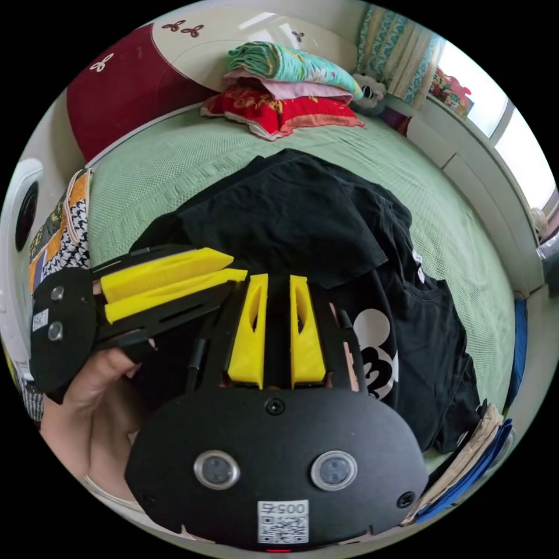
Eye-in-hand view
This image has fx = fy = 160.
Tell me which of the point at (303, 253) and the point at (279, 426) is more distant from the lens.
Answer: The point at (303, 253).
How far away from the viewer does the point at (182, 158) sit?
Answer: 283 mm.
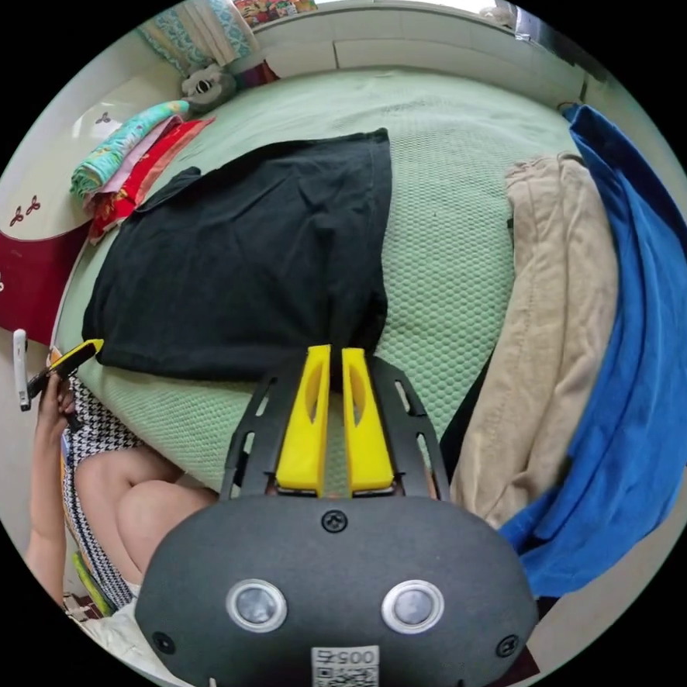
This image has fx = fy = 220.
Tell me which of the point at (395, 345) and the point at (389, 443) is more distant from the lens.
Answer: The point at (395, 345).
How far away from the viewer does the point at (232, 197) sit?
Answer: 279 mm.
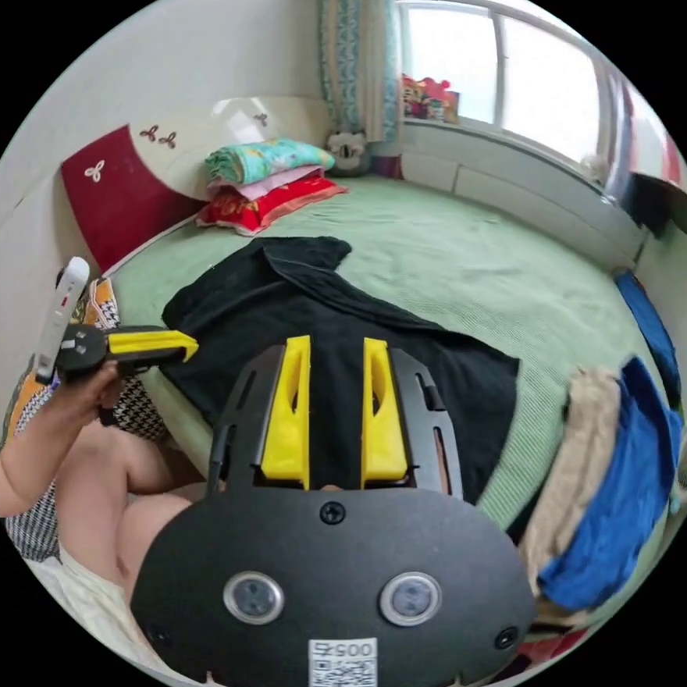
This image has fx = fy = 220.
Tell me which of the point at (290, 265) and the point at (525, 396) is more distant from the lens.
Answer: The point at (290, 265).
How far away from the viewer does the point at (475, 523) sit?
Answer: 40 mm.
